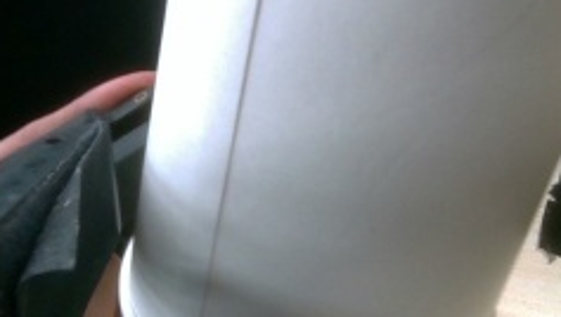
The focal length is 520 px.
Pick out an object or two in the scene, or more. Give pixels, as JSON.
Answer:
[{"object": "cup wall", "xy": [377, 119]}]

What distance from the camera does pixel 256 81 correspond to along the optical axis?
71 mm

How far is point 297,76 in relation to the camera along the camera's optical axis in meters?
0.068

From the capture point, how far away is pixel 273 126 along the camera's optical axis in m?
0.073

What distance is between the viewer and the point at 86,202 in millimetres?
77

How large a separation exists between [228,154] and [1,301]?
0.112 ft

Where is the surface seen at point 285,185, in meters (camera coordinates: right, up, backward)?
(0.001, -0.004, -0.076)

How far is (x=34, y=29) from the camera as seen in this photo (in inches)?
48.02

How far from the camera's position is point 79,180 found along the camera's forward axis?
0.250ft

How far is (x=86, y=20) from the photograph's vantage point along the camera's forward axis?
1278mm

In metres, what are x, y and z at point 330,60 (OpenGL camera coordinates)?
(0.007, 0.013, -0.066)

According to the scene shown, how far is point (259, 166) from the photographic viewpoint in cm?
7.6

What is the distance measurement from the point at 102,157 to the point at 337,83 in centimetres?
4.3

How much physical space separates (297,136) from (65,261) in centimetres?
3.5

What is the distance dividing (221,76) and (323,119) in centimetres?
1.6
